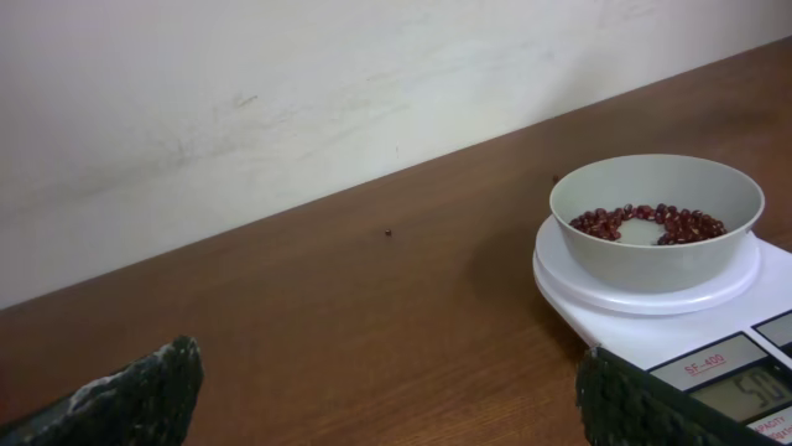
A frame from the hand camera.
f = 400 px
Prompt: How big is the sideways gap from the hand to the scale at pixel (705, 335), and which way, in millimeters? No need to be exact. Reply in plain English.
Response: Maybe 184 mm to the right.

Prompt: How big is the sideways gap from the hand to the bowl at pixel (683, 181), and which way, in millimeters? No need to be exact. Reply in plain English.
Response: Maybe 212 mm to the right.

Prompt: camera to the bowl at pixel (683, 181) distance pls
Use millimeters. No need to be exact. Reply in plain English.
Response: Looks like 294 mm.

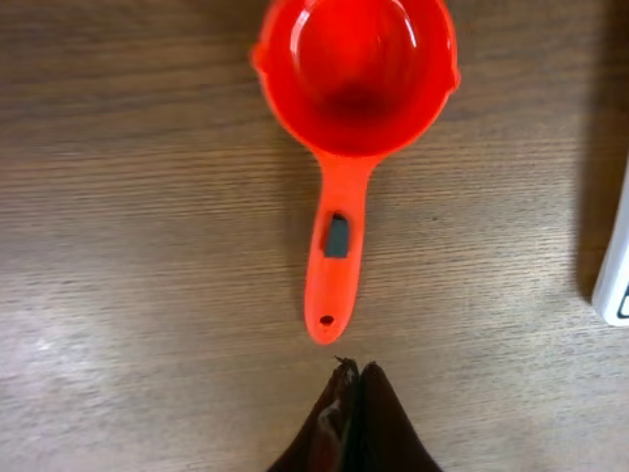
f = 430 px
Prompt: How big is the sideways gap from the hand to the orange-red plastic scoop at pixel (354, 57), and which way, in millimeters? No need to be exact. Reply in plain English.
Response: Maybe 4 mm to the left.

Prompt: camera to the orange-red plastic scoop at pixel (354, 57) distance pls
Use millimeters. No need to be exact. Reply in plain English.
Response: Looks like 144 mm.

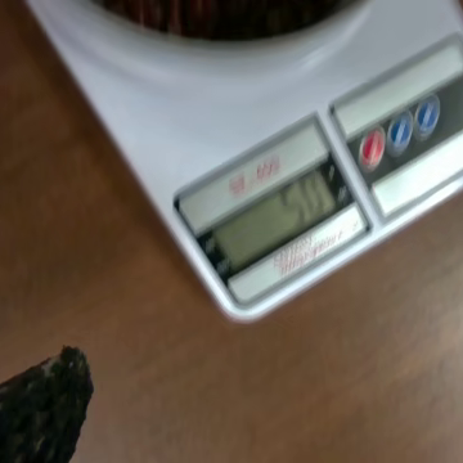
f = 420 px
Prompt: How big is the sideways gap from the hand to the digital scale at pixel (300, 136), and which way, in millimeters? No need to be exact. Reply in plain English.
Response: Maybe 3 mm to the right.

Prompt: camera to the digital scale at pixel (300, 136) distance pls
Use millimeters. No need to be exact. Reply in plain English.
Response: Looks like 171 mm.

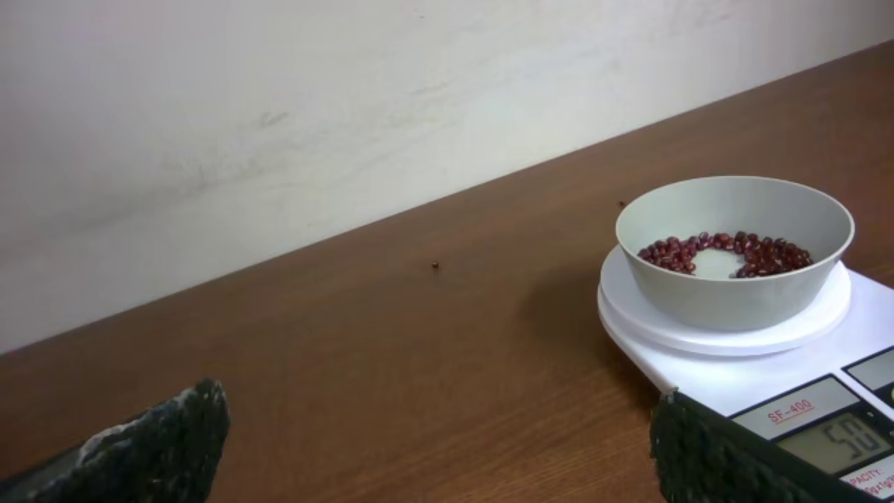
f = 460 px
Prompt: How big is the sideways gap from the hand to the bowl at pixel (768, 207), and which way, in millimeters? No need to be exact. Reply in plain English.
Response: Maybe 211 mm to the right.

Prompt: camera to the bowl at pixel (768, 207) distance pls
Use millimeters. No need to be exact. Reply in plain English.
Response: Looks like 295 mm.

